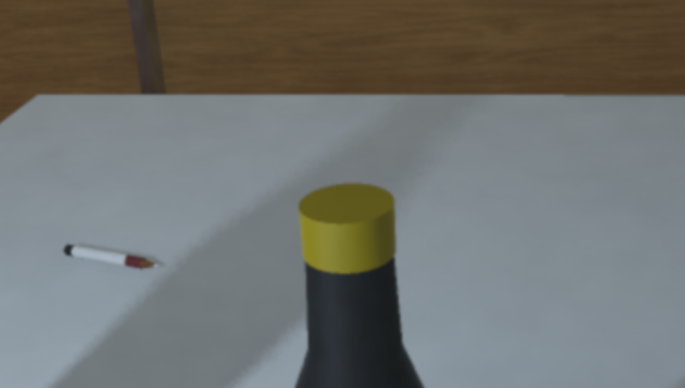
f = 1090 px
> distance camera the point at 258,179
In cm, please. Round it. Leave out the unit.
95
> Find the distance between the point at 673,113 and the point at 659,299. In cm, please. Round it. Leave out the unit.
34
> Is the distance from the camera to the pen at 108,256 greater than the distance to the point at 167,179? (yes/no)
No.
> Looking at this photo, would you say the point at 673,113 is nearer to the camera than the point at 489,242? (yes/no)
No.
